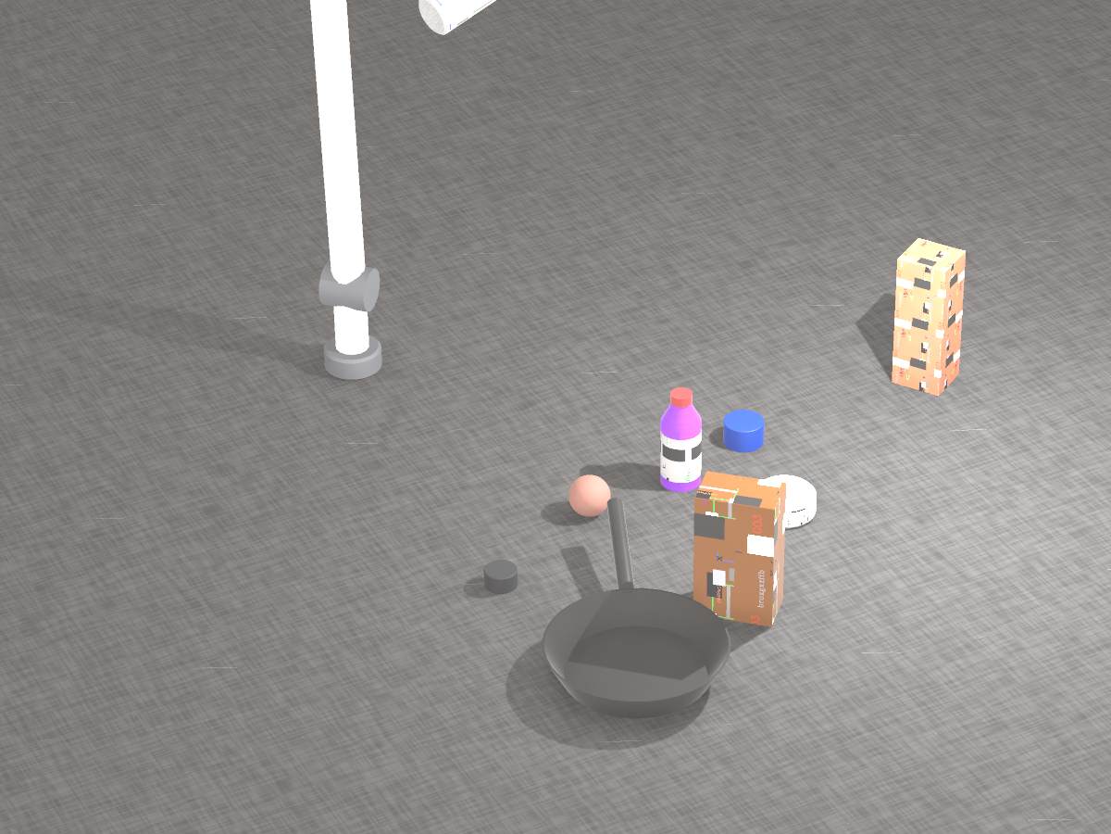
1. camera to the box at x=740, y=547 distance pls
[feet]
15.4
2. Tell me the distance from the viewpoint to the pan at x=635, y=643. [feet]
15.5
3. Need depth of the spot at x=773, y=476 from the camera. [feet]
16.3
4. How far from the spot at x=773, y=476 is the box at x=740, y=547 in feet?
1.0
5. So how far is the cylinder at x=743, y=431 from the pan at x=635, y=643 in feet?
1.6
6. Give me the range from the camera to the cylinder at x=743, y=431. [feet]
16.7
